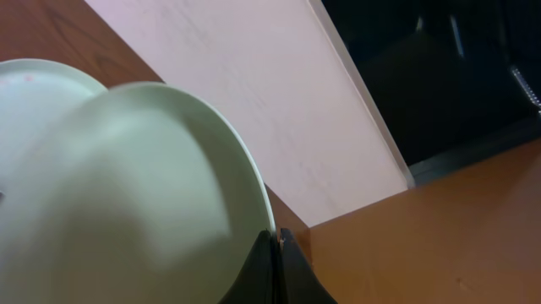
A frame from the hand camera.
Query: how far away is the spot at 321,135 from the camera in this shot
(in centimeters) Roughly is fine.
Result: Roughly 74 centimeters from the viewpoint.
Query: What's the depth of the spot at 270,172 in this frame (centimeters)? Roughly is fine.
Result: The camera is 82 centimeters from the spot at 270,172.
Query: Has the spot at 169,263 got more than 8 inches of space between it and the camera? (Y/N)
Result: N
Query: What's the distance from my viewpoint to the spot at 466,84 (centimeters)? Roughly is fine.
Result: Roughly 74 centimeters from the viewpoint.
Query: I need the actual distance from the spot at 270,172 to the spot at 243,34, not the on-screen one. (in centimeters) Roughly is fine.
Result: The distance is about 40 centimeters.
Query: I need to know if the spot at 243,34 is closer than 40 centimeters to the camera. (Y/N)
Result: N
